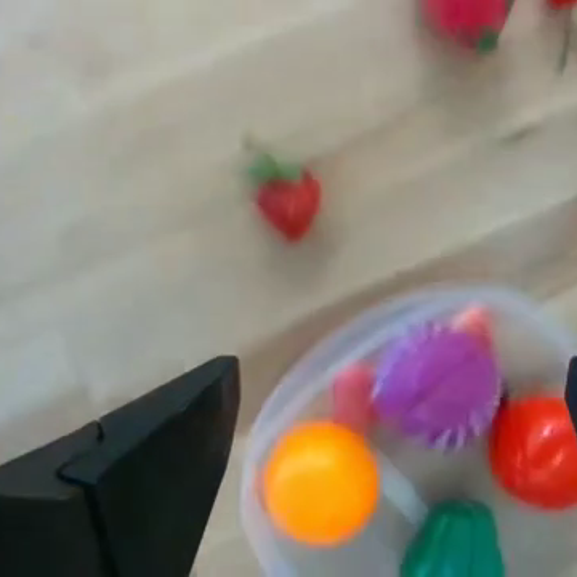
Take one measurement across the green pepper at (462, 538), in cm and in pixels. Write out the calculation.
True size ≈ 4.3 cm
Edge pixels: (414, 538), (499, 538)
Size in pixels = 499 − 414 = 85 px
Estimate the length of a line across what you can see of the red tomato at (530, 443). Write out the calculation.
True size ≈ 5.0 cm
Edge pixels: (514, 397), (554, 509)
Size in pixels = √((554 − 514)² + (509 − 397)²) = 119 px
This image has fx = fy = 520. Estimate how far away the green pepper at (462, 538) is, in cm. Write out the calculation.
Distance = focal length × true size / size in pixels = 520 × 4.3 / 85 = 26.3 cm
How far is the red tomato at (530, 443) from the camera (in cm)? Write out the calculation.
Distance = focal length × true size / size in pixels = 520 × 5.0 / 119 = 21.8 cm
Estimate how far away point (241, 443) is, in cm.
26.1
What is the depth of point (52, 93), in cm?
25.0
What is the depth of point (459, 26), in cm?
24.0
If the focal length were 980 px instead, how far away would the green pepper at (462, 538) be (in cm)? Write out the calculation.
Distance = focal length × true size / size in pixels = 980 × 4.3 / 85 = 49.6 cm
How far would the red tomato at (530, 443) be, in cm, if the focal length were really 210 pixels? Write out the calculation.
Distance = focal length × true size / size in pixels = 210 × 5.0 / 119 = 8.8 cm
